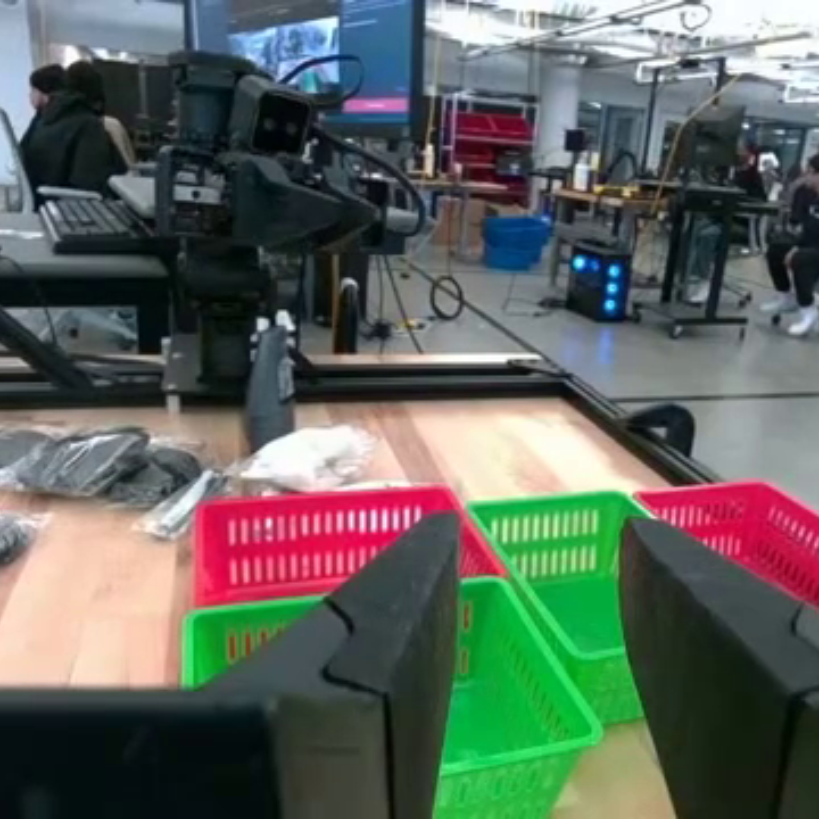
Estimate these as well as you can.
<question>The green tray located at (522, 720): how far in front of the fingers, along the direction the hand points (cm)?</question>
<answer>17.4 cm or so.</answer>
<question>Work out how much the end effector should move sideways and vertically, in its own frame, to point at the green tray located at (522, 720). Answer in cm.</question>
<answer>The gripper should go 1.3 cm to the right and 19.9 cm down.</answer>
